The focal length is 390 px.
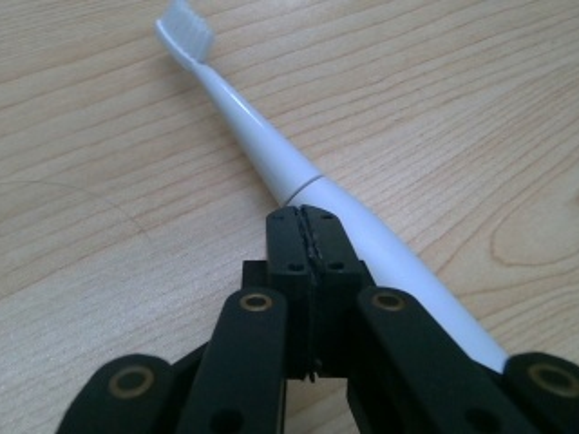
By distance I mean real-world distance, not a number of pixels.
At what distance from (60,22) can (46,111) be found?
4.2cm

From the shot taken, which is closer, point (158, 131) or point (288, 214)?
point (288, 214)

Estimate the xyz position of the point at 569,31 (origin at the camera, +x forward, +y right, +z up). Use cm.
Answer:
(18.0, 12.0, 8.1)

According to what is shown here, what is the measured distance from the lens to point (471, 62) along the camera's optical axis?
0.165 metres

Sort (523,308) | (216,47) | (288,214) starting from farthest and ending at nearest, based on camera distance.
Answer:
(216,47), (523,308), (288,214)

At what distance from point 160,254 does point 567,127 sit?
0.518 ft

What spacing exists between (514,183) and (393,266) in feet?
0.259

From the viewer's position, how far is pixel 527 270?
0.436 ft

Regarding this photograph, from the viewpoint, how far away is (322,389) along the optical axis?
0.353ft

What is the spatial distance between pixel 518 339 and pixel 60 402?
13.2 centimetres

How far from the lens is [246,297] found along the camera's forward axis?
0.073 metres

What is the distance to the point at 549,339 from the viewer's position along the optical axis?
0.410ft

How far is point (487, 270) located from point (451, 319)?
5.2 centimetres

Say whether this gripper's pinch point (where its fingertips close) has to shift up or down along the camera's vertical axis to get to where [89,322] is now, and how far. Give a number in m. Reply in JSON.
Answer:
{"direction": "down", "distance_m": 0.023}

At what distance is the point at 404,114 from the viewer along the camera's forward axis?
150mm

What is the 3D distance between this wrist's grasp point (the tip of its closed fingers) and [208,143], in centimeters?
4.7

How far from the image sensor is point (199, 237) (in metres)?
0.120

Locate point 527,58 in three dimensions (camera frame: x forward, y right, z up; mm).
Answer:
(170, 98, 66)

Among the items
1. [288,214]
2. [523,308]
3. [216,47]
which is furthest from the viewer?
[216,47]

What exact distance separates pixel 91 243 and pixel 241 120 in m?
0.061

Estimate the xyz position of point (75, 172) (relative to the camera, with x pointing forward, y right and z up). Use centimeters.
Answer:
(12.1, -7.0, 1.4)

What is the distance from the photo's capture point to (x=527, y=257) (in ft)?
0.442

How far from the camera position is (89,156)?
4.87 inches

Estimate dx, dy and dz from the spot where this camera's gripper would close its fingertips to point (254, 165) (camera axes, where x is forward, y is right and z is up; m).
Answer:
(0.016, -0.012, 0.023)

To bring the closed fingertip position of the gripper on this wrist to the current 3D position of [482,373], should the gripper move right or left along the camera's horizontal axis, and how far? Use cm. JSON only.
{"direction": "right", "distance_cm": 2.6}

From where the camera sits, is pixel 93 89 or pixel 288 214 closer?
pixel 288 214
